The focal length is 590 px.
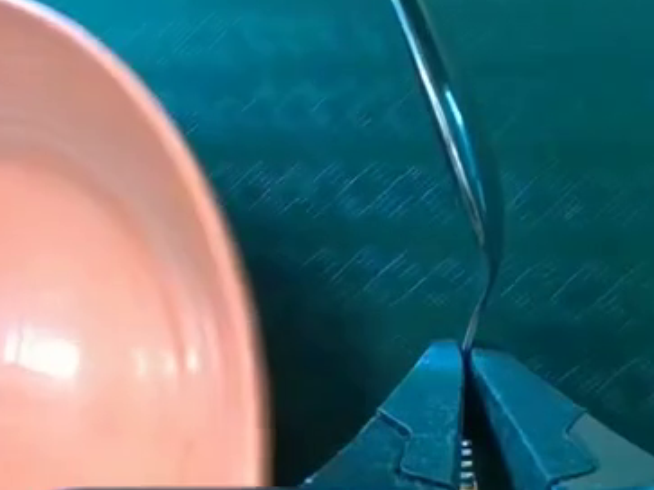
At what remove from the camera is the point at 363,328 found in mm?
154

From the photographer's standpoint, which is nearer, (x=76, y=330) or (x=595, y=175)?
(x=595, y=175)

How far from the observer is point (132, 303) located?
0.174m

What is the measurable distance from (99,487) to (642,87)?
0.178 m

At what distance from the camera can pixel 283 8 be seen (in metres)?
0.175

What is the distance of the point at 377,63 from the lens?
0.530 ft

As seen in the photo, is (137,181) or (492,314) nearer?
(492,314)

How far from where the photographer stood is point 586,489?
0.174ft

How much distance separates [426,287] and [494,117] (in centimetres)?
4.7

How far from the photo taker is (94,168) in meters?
0.179

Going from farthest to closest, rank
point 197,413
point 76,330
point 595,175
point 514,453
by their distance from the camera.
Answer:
1. point 76,330
2. point 197,413
3. point 595,175
4. point 514,453

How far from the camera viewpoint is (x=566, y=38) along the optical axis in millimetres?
142

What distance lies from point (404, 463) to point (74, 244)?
15.1 cm

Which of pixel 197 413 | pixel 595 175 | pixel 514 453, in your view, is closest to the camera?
pixel 514 453

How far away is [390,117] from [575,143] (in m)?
0.049

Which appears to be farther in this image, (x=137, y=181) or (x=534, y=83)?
(x=137, y=181)

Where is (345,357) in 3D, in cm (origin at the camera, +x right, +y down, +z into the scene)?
(0.5, 3.0, 15.5)

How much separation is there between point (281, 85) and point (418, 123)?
0.140ft

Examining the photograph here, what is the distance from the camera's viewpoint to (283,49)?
17.4cm

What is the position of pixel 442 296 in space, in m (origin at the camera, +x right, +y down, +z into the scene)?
(0.029, 0.013, 0.146)

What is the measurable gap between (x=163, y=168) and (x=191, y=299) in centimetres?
3.5

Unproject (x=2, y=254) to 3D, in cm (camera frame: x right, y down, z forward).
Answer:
(-9.9, 0.3, 19.6)

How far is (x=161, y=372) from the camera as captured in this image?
0.167 metres
